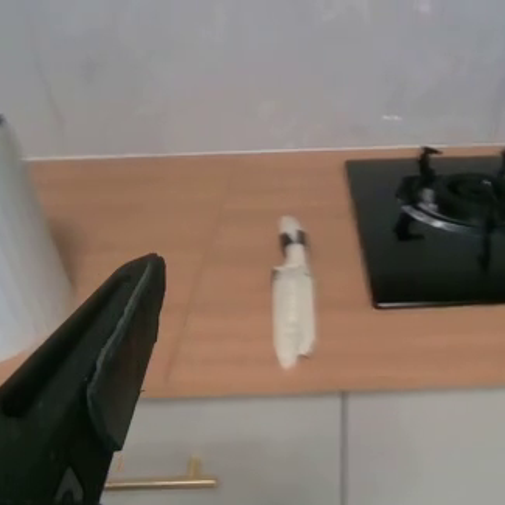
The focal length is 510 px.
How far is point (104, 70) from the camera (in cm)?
84.0
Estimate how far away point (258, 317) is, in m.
0.508
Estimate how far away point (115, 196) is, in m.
0.745
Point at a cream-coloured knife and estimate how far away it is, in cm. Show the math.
Location: (294, 308)
Edge pixels: (274, 292), (313, 291)
Span in pixels = √((313 - 274)² + (292 - 291)²) = 39 px
Physical span ≈ 4.0 cm
Distance = focal length × physical span / span in pixels = 510 × 4.0 / 39 = 52.3 cm
